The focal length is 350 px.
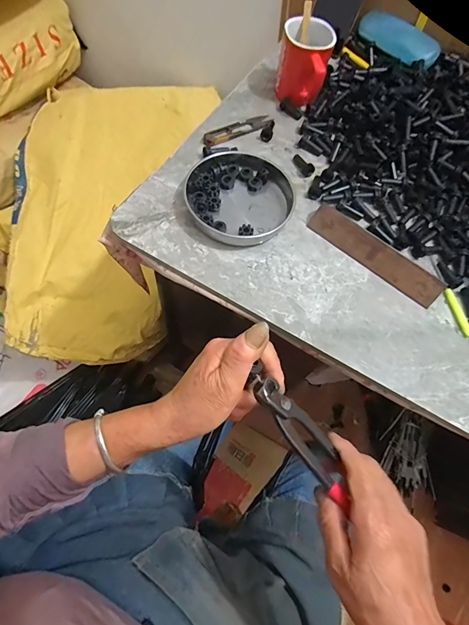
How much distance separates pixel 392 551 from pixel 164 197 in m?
0.45

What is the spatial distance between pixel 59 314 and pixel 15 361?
1.394 feet

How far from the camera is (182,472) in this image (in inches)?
20.11

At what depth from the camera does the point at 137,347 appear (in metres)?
0.91

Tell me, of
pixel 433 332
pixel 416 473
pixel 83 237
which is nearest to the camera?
pixel 433 332

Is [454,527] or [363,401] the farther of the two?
[363,401]

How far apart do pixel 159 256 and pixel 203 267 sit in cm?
5.5

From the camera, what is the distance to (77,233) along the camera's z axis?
0.89 m

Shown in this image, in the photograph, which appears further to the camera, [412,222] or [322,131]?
[322,131]

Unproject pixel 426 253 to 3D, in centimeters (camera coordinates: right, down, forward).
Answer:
(25.6, -7.9, 46.4)

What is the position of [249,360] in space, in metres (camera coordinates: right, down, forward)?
(0.012, 0.038, 0.277)

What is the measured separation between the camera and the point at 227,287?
420 mm

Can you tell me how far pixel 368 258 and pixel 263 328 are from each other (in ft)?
0.79

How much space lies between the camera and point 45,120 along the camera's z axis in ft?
2.94

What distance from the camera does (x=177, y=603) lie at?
326 millimetres

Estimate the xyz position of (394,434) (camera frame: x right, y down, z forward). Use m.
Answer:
(0.514, 0.395, 1.123)

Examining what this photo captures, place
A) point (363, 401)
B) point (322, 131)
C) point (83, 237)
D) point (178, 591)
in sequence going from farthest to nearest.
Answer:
point (363, 401), point (83, 237), point (322, 131), point (178, 591)

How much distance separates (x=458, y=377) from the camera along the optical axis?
0.40 m

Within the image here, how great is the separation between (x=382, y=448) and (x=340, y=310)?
894mm

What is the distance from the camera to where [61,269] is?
875 mm

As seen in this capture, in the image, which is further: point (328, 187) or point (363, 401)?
point (363, 401)

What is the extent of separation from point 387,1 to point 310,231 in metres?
0.50

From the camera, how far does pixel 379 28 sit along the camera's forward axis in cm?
62.9
